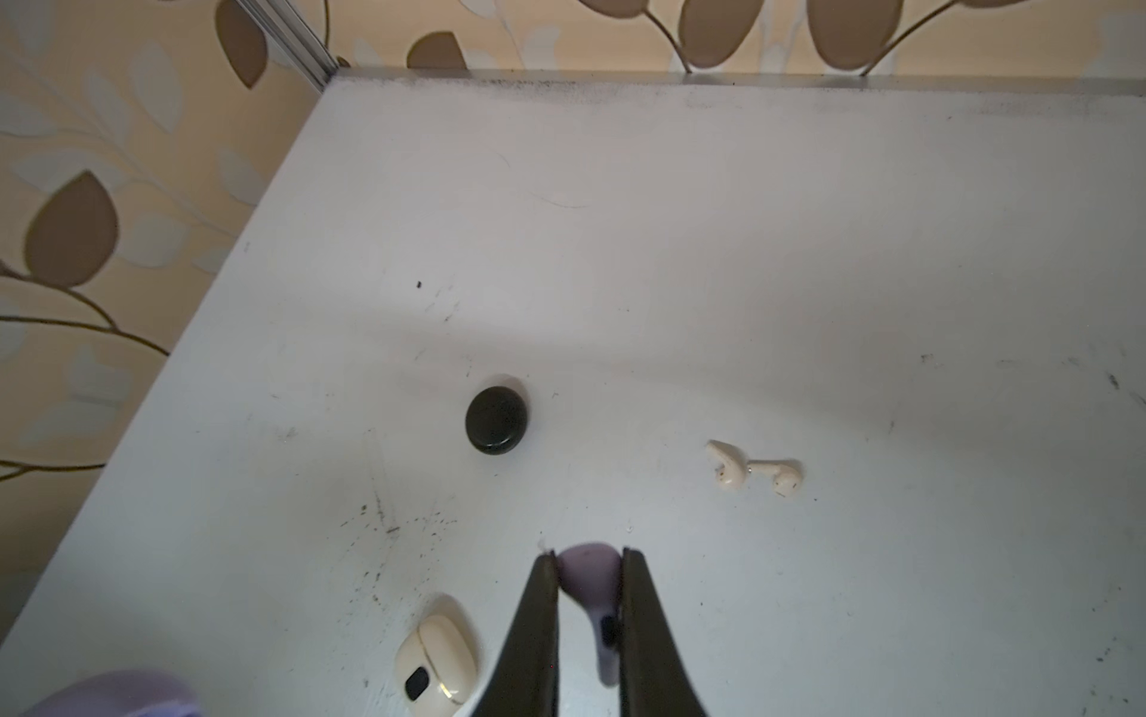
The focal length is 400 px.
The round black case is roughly 4.9cm across.
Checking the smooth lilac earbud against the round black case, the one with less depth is the smooth lilac earbud.
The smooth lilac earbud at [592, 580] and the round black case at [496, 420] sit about 22.4cm from each other.
